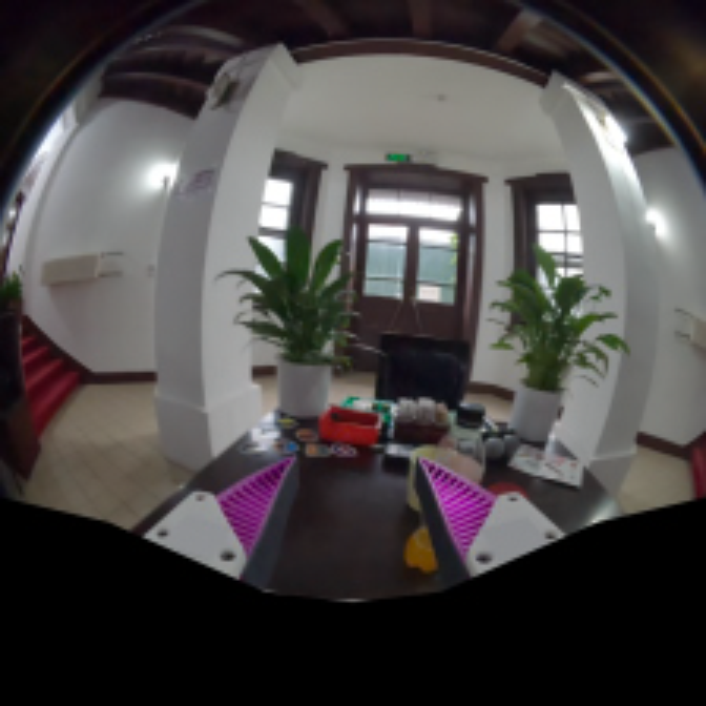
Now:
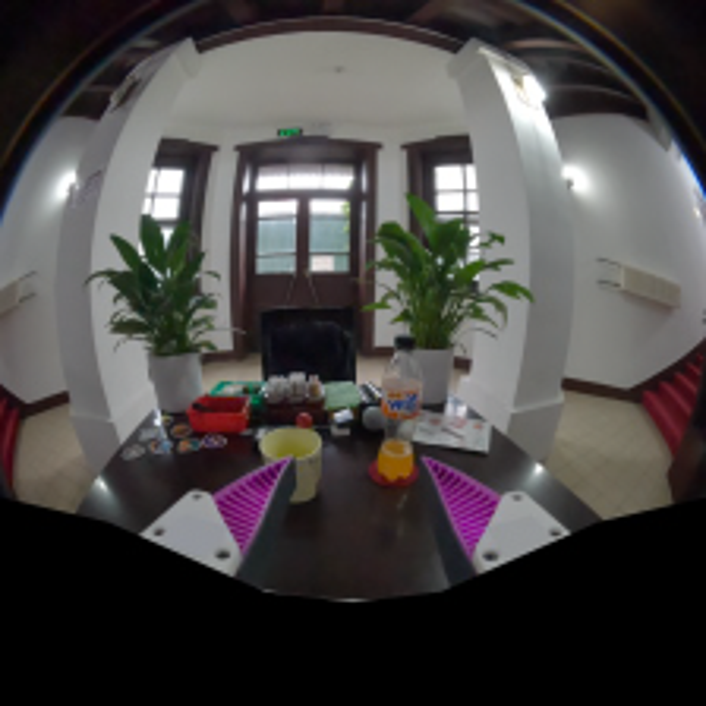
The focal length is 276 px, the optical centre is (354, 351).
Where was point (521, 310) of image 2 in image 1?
[616, 361]
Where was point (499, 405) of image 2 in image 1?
[583, 451]
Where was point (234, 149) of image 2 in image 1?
[344, 169]
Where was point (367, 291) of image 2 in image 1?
[470, 326]
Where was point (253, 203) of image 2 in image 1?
[364, 225]
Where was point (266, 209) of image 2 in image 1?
[376, 232]
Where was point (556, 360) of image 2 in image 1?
[635, 413]
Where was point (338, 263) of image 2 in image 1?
[445, 294]
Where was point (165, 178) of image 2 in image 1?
[273, 188]
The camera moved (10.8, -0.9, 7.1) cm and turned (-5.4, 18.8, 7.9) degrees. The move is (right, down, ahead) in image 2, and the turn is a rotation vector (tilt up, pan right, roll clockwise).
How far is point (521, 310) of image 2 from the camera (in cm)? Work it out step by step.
In image 1: (616, 361)
Lens distortion: too large to triangulate
Depth ~ 114.9 cm
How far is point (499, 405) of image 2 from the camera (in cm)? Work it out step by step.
In image 1: (583, 451)
Lens distortion: too large to triangulate
Depth ~ 129.3 cm
